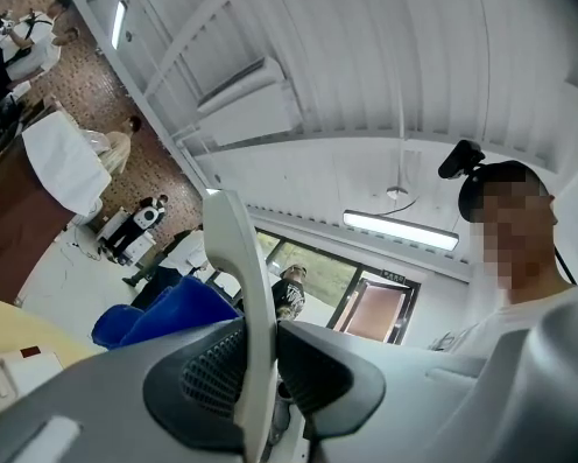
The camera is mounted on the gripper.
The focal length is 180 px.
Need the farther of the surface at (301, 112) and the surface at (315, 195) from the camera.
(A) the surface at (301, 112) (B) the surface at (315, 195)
(B) the surface at (315, 195)
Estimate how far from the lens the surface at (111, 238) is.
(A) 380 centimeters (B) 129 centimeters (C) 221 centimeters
(C) 221 centimeters
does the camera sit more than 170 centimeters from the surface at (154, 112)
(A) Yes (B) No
(A) Yes
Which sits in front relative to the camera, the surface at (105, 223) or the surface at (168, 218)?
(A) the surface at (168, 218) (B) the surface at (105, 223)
(B) the surface at (105, 223)
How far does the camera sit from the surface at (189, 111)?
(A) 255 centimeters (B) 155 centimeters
(A) 255 centimeters
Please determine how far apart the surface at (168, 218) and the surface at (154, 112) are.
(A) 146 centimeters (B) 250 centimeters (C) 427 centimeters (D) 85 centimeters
(B) 250 centimeters
